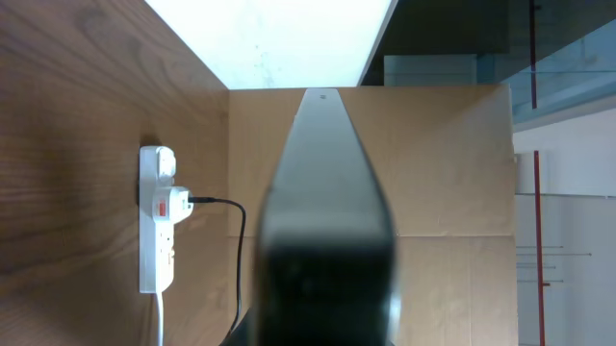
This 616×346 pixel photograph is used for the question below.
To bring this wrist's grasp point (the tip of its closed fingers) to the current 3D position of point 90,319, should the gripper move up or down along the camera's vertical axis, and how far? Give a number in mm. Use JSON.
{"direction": "down", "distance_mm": 125}

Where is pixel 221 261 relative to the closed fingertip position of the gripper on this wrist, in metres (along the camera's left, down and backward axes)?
(0.226, 0.195, -0.708)

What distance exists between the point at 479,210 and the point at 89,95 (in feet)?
2.809

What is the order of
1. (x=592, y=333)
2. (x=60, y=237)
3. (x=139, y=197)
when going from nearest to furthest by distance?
(x=60, y=237) < (x=139, y=197) < (x=592, y=333)

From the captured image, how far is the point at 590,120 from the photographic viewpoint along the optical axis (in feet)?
6.938

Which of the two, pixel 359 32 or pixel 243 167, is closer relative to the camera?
pixel 359 32

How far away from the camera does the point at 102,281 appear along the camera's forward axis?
1.157ft

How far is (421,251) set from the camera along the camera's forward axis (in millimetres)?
827

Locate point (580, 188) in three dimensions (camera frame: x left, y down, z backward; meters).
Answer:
(-2.059, 0.120, -2.351)

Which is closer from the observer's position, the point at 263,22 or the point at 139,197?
the point at 139,197

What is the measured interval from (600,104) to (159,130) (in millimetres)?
2323

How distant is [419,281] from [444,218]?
7.02 inches

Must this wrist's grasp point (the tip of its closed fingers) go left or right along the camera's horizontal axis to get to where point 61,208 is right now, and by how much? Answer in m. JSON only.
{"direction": "left", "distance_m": 0.238}

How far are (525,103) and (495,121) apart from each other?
1.772 m

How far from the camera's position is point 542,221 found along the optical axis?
2.579m

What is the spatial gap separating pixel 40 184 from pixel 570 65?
9.006 feet

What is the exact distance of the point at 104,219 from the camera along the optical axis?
357 mm

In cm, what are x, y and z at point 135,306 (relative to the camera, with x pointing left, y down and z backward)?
(23.5, 17.9, -41.7)

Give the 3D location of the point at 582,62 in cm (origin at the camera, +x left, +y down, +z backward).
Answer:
(-178.3, -72.1, -202.2)

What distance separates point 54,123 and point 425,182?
0.772 metres

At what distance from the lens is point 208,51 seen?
0.632 m

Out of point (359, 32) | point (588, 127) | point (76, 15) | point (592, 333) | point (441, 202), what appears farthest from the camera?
point (592, 333)

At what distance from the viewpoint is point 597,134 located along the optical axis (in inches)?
83.14

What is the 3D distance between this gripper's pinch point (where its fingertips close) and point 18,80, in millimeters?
309

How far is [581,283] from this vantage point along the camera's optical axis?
8.300 feet

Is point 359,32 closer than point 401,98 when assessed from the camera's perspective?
Yes

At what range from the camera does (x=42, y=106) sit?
0.909 feet
